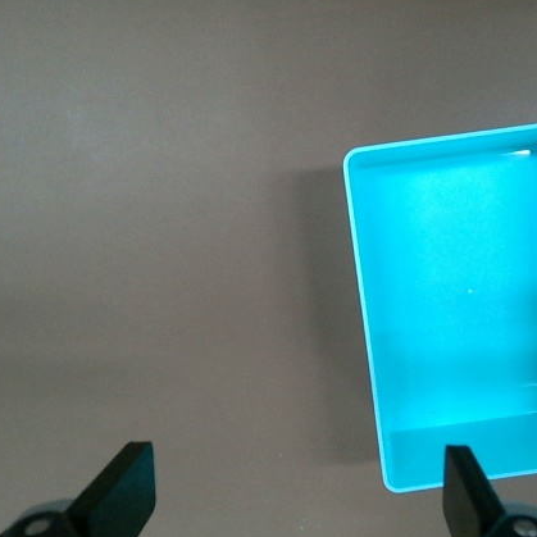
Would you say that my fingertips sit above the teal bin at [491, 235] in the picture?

no

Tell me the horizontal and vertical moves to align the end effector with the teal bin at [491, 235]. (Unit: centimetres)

17.7cm right and 6.1cm up

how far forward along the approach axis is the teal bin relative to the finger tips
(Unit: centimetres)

about 36.4cm

